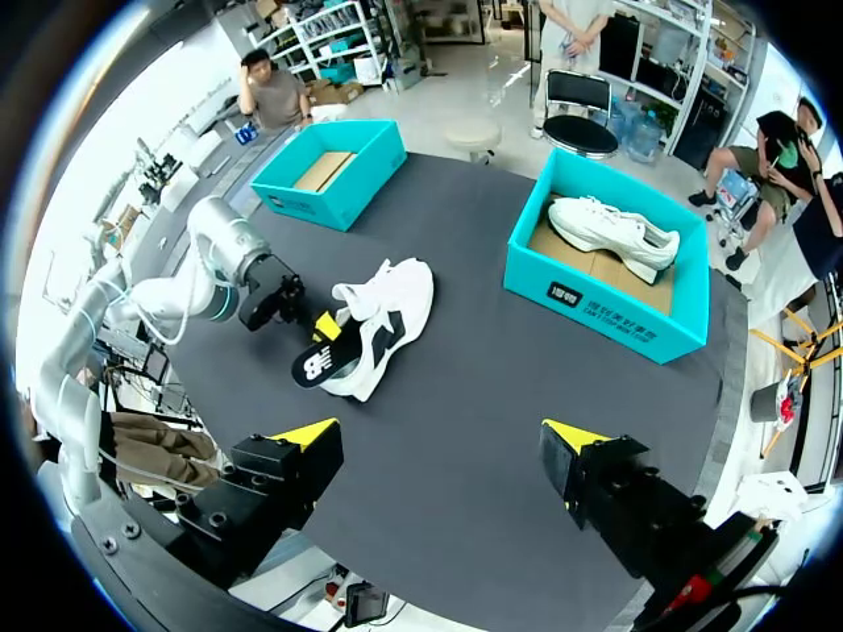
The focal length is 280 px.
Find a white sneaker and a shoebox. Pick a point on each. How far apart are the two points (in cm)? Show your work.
White sneaker: pixel (390, 303), depth ~ 46.0 cm
Shoebox: pixel (660, 319), depth ~ 32.1 cm
Offset in the image plane ~ 41.5 cm
Depth offset = 46.0 - 32.1 = 13.9 cm
Distance = sqrt(offset in the image plane**2 + depth offset**2) = sqrt(41.5**2 + 13.9**2) = 43.8 cm
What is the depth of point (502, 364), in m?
0.473
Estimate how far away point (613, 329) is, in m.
0.425
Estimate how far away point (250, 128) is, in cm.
101.5
